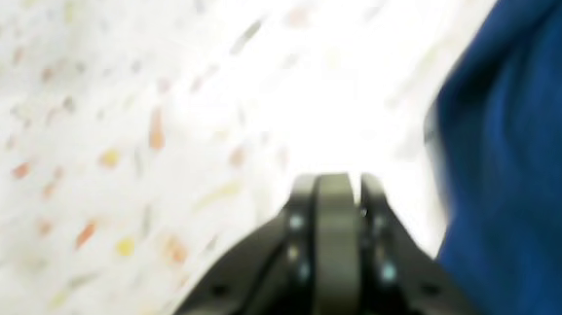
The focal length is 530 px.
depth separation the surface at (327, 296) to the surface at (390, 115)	11.7 cm
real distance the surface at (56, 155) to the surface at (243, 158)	12.5 cm
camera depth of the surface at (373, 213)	10.6 cm
